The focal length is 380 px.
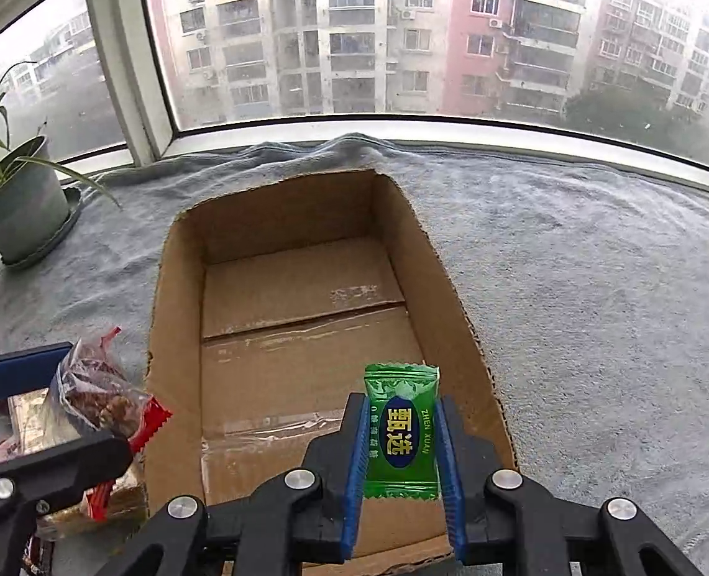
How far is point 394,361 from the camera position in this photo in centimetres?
24.4

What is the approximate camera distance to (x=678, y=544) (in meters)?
0.133

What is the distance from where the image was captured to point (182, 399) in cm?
20.9

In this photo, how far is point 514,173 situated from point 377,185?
0.195 metres

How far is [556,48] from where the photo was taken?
0.337m

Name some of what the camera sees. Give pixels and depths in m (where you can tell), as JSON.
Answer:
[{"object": "gray blanket", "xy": [613, 302], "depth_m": 0.265}, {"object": "gray-green pot", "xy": [20, 209]}, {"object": "green candy", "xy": [402, 433], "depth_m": 0.112}, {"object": "bay window", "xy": [445, 23]}]

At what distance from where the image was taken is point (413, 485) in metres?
0.108

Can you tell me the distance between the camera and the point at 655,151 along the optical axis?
400mm

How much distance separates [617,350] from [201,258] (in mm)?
338

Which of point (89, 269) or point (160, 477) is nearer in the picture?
point (160, 477)

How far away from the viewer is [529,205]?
0.350 meters

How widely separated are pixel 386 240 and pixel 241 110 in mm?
293

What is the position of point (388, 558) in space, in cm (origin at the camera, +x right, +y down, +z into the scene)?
(1.3, 13.3, 15.4)

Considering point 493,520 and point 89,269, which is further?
point 89,269

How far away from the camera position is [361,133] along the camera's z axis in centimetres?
42.5

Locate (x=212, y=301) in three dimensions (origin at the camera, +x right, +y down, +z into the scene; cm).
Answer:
(-11.2, 0.9, 28.7)

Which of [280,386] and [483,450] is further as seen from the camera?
[280,386]

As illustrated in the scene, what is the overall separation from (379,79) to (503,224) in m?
0.229
